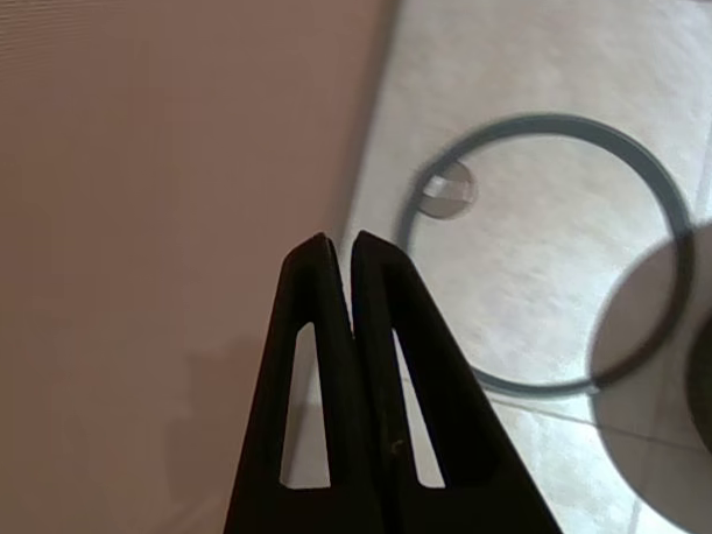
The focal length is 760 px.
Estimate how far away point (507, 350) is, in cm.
69.3
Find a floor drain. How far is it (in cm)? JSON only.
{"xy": [449, 191], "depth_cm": 73.1}
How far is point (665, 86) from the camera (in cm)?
70.6
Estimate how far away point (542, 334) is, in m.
0.69
